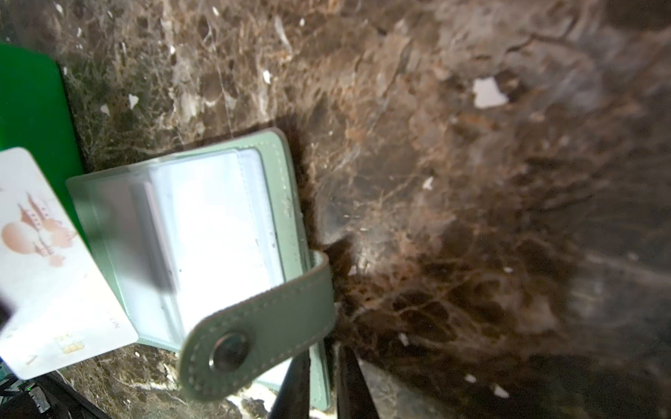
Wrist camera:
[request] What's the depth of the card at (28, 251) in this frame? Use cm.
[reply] 9.8 cm
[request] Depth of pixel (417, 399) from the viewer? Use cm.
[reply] 9.4 cm
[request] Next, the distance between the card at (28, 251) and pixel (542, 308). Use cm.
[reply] 17.7 cm
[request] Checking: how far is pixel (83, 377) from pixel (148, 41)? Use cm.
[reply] 34.7 cm
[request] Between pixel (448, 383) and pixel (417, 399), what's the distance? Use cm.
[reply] 1.4 cm
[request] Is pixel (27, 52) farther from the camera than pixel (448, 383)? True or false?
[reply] true
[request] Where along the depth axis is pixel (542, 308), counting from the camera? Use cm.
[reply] 7.2 cm
